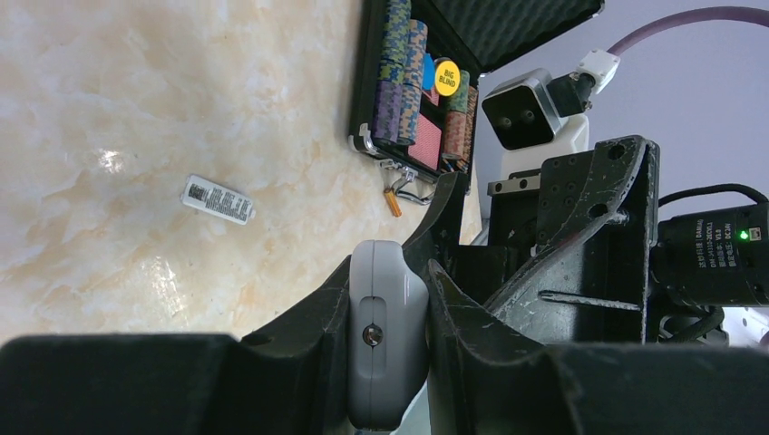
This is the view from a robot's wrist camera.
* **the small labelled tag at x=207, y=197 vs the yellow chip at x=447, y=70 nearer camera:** The small labelled tag
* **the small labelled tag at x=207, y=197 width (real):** 2 cm
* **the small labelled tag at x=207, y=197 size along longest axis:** 6 cm
